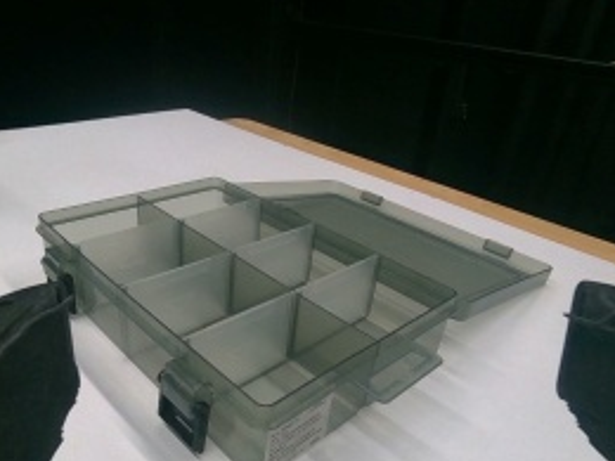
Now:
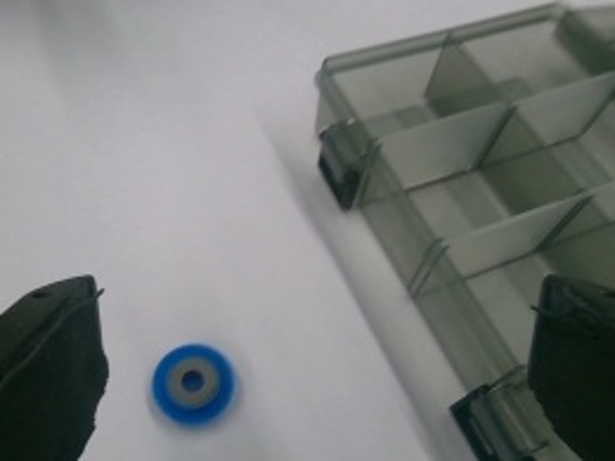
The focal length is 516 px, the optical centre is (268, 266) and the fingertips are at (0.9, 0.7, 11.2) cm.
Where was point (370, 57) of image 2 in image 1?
[79, 213]
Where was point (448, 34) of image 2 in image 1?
[138, 196]
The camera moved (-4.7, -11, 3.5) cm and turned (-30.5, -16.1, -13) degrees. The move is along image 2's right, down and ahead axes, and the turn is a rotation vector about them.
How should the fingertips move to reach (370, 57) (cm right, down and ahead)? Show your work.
Match in image 1: (79, 213)
Lens distortion: small
Corrected for the turn = (79, 213) rotated by (30.5, 16.1, 13) degrees = (263, -134)
Parallax in y = -134 − 57 = -191 px
Pixels from centre = -134 − 266 = -400 px
Depth = (focal length × move down − pixels from centre × move ahead) / parallax = (516 × (-11) − (-400) × 3.5) / (-191) = (-5676 − (-1400)) / (-191) = -4276 / (-191) = 22.4 cm
Right of the camera = (x − centre x) × depth / focal length = (370 − 268) × 22.4 / 516 = 4.4 cm
Down from the camera = (y − centre y) × depth / focal length = (57 − 266) × 22.4 / 516 = -9.1 cm
From the fingertips = (right, down, depth) − fingertips = (4.4, -9.1, 22.4) − (0.9, 0.7, 11.2) = (3.5, -9.8, 11.2) cm
Would closing now pinch that exact spot? no
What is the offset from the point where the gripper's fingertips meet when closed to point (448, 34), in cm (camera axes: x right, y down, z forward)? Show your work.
Match in image 1: (138, 196)
Lens distortion: small
Corrected for the turn = (138, 196) rotated by (30.5, 16.1, 13) degrees = (334, -151)
Parallax in y = -151 − 34 = -185 px
Pixels from centre = -151 − 266 = -417 px
Depth = (focal length × move down − pixels from centre × move ahead) / parallax = (516 × (-11) − (-417) × 3.5) / (-185) = (-5676 − (-1459.5)) / (-185) = -4216.5 / (-185) = 22.8 cm
Right of the camera ≈ 8.0 cm
Down from the camera ≈ -10.4 cm
From the fingertips = (right, down, depth) − fingertips = (8.0, -10.4, 22.8) − (0.9, 0.7, 11.2) = (7.1, -11.1, 11.6) cm
Would closing now pinch that exact spot? no
